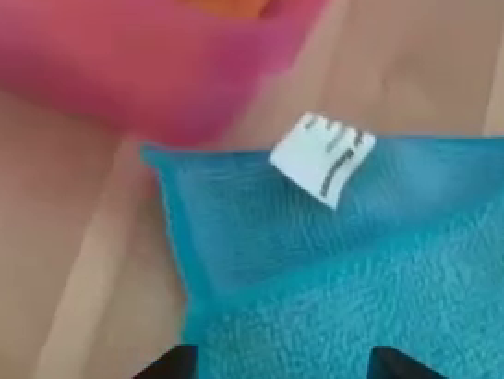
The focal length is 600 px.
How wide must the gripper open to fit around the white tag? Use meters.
0.021 meters

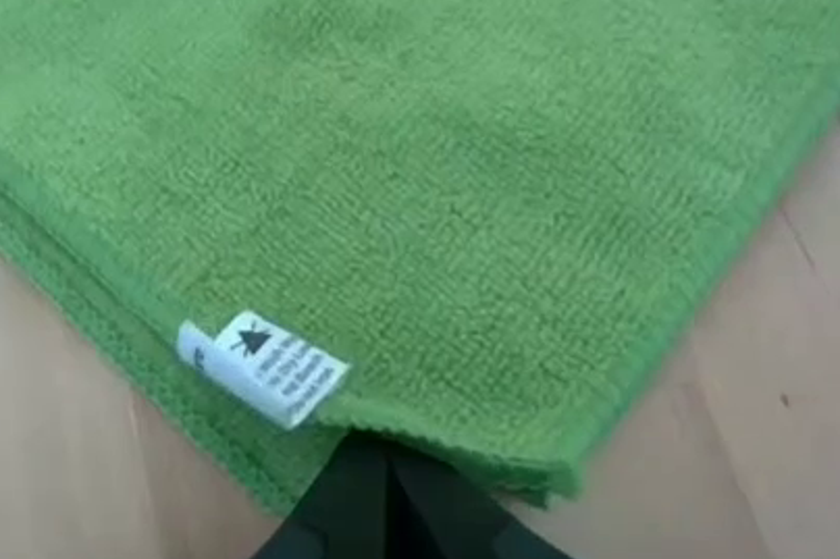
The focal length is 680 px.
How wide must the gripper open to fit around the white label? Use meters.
0.013 meters

